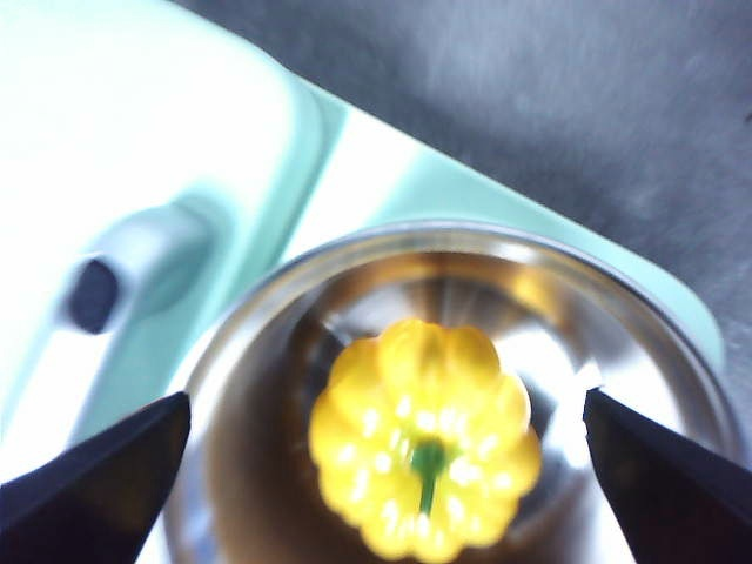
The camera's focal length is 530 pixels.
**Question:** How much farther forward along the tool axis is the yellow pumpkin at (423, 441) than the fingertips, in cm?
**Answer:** approximately 3.2 cm

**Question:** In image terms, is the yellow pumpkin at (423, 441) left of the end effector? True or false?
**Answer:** false

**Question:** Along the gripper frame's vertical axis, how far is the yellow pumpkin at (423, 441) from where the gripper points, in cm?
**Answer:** 3.5 cm down

